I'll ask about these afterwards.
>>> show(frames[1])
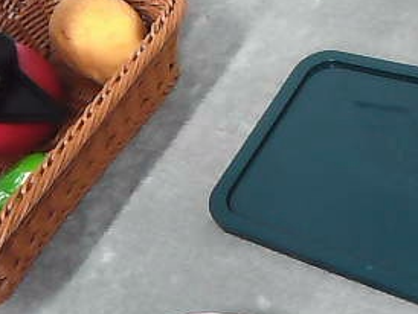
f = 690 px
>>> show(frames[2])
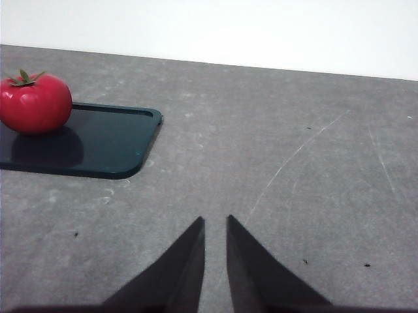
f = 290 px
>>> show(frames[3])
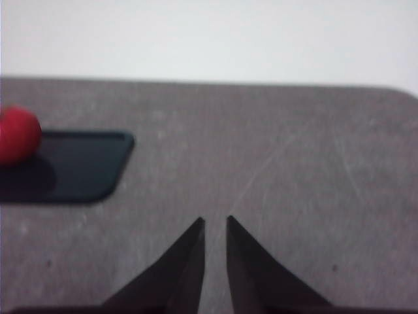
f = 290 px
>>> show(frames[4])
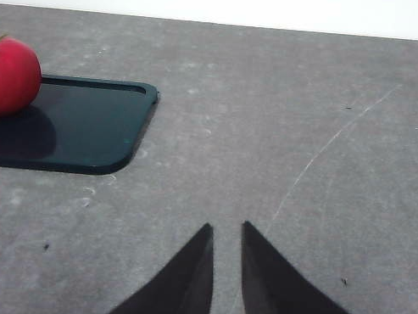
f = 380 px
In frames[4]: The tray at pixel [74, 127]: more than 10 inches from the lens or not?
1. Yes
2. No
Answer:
1
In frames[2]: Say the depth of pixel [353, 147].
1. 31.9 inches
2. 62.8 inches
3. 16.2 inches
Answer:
3
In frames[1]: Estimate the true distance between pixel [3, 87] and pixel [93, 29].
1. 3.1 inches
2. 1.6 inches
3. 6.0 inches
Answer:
1
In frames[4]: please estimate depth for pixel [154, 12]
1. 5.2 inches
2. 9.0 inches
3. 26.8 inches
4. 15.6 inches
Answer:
3
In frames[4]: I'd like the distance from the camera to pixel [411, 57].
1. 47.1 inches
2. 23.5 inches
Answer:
2
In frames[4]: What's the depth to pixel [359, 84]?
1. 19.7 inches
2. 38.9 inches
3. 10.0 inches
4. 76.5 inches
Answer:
1
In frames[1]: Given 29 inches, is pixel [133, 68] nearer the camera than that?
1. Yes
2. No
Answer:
1
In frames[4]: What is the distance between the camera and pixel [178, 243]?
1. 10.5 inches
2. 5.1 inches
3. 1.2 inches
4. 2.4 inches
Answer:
1
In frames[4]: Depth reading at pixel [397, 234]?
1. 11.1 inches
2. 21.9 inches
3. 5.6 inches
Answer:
1
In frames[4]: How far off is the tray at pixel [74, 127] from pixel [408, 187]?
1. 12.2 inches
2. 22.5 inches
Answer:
1
